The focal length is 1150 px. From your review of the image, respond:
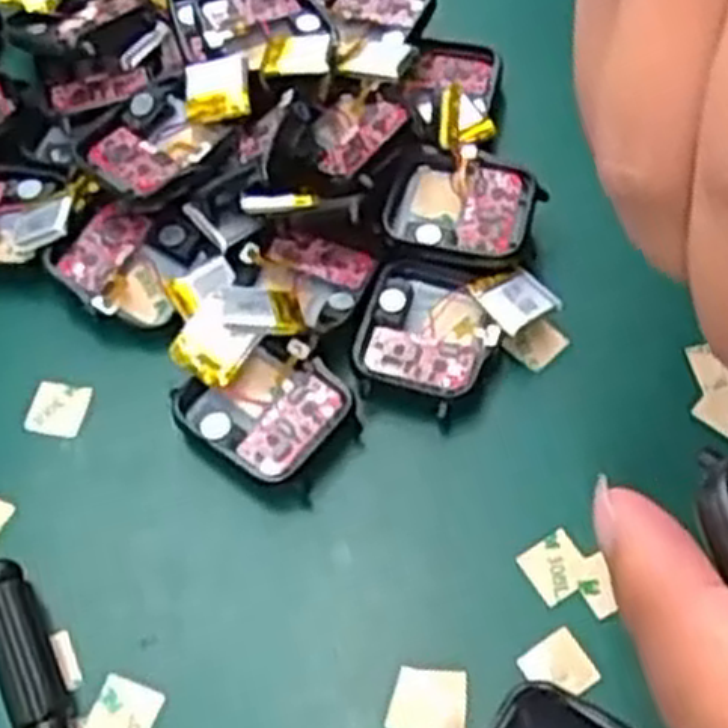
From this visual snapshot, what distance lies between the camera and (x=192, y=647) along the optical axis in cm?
30.2

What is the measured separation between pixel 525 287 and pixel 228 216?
91mm

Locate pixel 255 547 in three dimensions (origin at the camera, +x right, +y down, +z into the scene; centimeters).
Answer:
(-2.8, 4.8, 31.4)

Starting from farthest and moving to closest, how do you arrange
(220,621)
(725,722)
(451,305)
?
(451,305) → (220,621) → (725,722)

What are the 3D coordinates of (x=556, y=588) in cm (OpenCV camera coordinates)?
(5.1, 5.8, 30.2)

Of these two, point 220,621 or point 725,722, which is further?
point 220,621

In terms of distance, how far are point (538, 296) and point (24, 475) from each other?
0.151m

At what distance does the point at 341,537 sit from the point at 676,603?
165mm

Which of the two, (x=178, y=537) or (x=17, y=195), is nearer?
(x=178, y=537)

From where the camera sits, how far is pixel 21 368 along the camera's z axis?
0.345 meters

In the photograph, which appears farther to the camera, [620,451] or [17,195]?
[17,195]

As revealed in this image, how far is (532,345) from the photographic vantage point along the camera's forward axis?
0.337m

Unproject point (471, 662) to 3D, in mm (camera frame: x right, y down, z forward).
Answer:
(27, 74, 294)

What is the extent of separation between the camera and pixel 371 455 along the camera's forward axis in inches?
12.86

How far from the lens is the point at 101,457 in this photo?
0.329m

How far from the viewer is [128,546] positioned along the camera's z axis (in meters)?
0.317

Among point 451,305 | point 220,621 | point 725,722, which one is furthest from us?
point 451,305

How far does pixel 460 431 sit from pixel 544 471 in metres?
0.027

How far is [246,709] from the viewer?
294mm

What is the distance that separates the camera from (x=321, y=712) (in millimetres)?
293

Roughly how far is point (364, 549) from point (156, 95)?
0.492 ft

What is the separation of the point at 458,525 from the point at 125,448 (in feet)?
0.311

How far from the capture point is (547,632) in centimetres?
29.6
